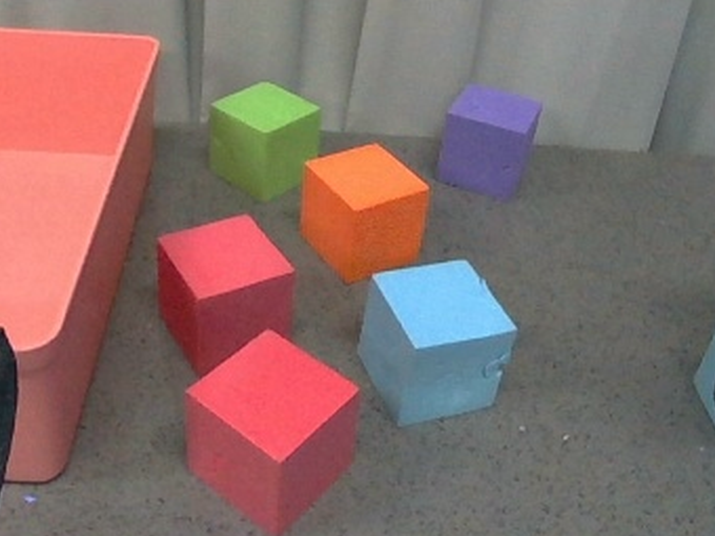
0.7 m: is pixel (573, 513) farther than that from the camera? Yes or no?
no
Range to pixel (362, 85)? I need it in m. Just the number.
0.702
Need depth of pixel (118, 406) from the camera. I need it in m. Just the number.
0.452
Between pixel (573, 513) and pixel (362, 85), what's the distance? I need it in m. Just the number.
0.397
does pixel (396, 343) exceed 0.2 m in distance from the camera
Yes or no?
yes
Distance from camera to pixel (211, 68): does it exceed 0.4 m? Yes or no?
yes
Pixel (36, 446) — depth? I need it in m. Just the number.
0.385
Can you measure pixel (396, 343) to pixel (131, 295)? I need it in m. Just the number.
0.182
